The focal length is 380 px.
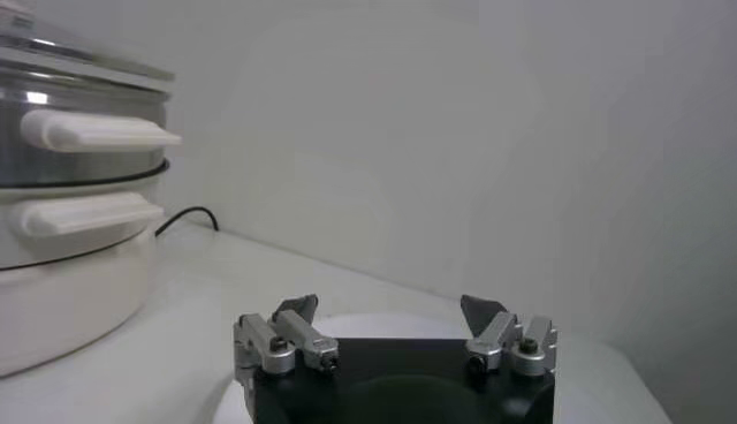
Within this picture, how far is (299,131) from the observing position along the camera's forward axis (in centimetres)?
58.3

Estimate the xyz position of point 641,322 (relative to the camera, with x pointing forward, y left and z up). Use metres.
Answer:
(0.498, -0.359, -0.144)

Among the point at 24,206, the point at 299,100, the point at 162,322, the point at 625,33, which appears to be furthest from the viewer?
the point at 299,100

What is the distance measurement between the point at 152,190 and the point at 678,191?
0.59 meters

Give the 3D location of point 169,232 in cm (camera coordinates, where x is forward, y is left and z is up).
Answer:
(61.3, 33.2, -3.0)

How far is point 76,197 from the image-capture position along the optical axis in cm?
27.0

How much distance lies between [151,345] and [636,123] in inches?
22.99

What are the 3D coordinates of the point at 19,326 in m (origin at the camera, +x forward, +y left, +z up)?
(0.267, 0.252, -0.080)

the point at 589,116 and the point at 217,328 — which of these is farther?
the point at 589,116

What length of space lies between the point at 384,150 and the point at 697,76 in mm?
381

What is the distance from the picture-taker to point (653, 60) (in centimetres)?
43.8

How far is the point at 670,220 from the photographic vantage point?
0.47 m

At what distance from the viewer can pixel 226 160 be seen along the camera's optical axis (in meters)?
0.63

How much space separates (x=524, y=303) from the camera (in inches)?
21.15

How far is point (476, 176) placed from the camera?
520 millimetres

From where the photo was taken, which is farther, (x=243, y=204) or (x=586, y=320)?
(x=243, y=204)

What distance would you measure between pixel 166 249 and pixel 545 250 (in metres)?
0.54

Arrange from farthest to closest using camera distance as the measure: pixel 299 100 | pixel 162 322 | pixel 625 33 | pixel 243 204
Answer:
pixel 243 204
pixel 299 100
pixel 625 33
pixel 162 322

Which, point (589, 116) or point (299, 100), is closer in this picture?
point (589, 116)

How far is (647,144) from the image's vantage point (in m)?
0.46

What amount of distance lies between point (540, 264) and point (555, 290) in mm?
43

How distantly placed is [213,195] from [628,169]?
62.3 centimetres

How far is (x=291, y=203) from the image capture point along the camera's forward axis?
0.61 meters
